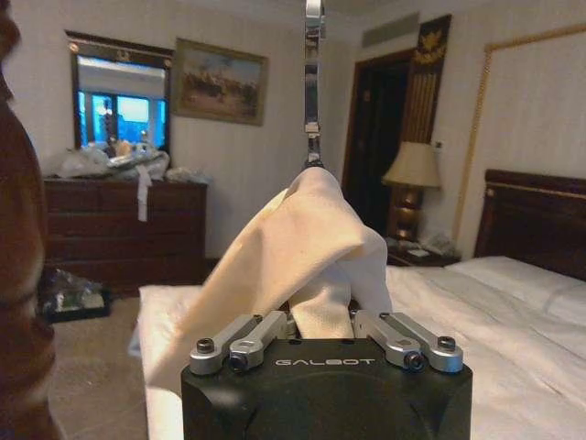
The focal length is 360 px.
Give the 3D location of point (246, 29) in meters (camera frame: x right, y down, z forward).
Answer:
(-0.425, -1.726, 3.170)

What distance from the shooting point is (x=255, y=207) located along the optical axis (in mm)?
3624

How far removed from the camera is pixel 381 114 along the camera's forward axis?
3601mm

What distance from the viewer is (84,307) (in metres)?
2.403

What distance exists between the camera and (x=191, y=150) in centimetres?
320.2

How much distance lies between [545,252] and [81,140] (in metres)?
3.257

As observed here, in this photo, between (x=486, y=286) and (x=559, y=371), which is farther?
(x=486, y=286)

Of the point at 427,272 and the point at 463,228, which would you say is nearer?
the point at 427,272

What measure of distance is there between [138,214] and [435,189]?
2.260 meters

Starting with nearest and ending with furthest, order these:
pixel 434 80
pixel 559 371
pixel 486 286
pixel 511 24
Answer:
pixel 559 371 < pixel 486 286 < pixel 511 24 < pixel 434 80

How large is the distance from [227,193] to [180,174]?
27.19 inches

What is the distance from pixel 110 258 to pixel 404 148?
2.313 m

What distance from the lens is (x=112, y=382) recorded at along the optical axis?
1.824 meters

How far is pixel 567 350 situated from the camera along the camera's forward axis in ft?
3.812

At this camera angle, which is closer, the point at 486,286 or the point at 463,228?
the point at 486,286

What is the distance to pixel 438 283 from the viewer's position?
1676 millimetres

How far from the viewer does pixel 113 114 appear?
2.834 meters

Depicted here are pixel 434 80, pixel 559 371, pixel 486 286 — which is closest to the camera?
pixel 559 371

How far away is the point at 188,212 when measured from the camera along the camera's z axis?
282.9 centimetres

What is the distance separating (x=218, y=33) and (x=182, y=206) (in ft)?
5.053

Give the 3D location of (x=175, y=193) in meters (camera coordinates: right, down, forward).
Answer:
(-0.913, -0.238, 2.754)

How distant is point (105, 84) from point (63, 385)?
7.048ft

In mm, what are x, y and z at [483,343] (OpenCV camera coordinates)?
(663, 414, 1257)
